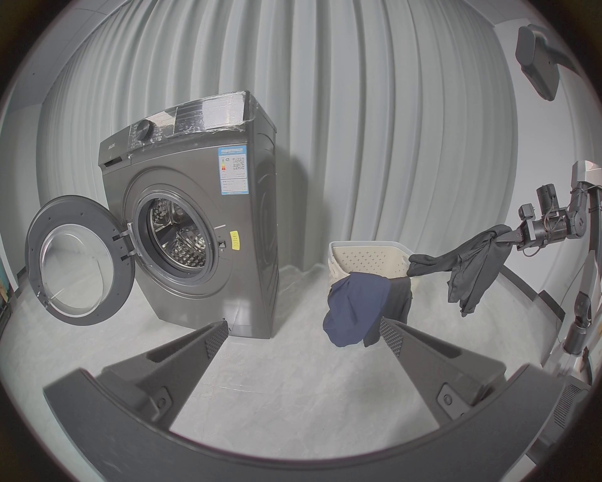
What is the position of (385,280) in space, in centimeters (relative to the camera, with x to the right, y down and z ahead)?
(29.0, 13.6, 51.2)

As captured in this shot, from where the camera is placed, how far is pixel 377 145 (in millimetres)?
790

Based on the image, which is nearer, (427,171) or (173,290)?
(173,290)

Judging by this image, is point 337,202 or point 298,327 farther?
point 337,202

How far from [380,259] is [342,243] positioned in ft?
0.763

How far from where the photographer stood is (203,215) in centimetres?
40.1

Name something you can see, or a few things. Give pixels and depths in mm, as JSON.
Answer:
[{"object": "drum", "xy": [176, 232], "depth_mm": 728}]

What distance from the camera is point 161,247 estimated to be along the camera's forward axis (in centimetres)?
53.0

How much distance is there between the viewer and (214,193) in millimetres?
366

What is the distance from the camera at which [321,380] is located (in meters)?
0.489

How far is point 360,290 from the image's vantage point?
19.67 inches

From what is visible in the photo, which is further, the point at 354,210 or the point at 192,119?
the point at 354,210

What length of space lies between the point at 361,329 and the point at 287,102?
1.144 metres

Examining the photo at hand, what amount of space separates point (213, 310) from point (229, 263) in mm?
253

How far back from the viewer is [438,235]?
104.4 cm

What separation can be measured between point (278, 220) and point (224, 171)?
63.0cm

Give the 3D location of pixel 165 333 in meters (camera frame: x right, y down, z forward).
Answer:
(-0.660, 0.452, 0.582)

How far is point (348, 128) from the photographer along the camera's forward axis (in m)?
0.749
